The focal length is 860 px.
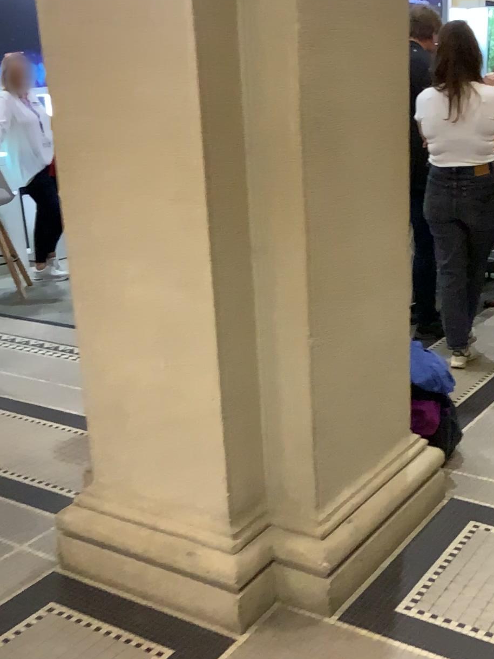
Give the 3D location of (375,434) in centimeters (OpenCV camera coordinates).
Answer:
(42, 34, 280)

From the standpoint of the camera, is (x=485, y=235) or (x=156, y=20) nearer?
(x=156, y=20)

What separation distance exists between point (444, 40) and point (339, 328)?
210 centimetres

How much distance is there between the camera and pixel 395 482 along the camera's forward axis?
283cm

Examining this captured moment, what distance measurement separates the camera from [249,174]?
2343mm

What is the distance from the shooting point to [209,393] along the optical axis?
2.36 meters

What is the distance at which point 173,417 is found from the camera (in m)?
2.48

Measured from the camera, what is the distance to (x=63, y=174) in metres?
2.49

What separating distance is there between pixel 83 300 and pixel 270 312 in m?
0.57

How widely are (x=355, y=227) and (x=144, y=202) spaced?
24.6 inches

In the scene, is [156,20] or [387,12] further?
[387,12]

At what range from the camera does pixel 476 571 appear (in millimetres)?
2599

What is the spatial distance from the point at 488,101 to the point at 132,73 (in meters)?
2.31

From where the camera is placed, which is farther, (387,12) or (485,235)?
(485,235)

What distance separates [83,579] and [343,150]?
1521 millimetres

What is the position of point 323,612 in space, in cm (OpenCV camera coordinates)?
(22, 80, 245)

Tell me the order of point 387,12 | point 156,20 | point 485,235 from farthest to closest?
point 485,235 → point 387,12 → point 156,20

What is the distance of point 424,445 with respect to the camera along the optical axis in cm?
310

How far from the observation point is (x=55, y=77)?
2.39 meters

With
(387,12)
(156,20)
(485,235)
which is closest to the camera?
(156,20)

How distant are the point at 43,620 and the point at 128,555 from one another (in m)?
0.29

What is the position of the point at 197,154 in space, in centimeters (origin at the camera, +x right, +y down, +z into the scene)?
(-12, -44, 218)

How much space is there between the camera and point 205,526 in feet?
8.18
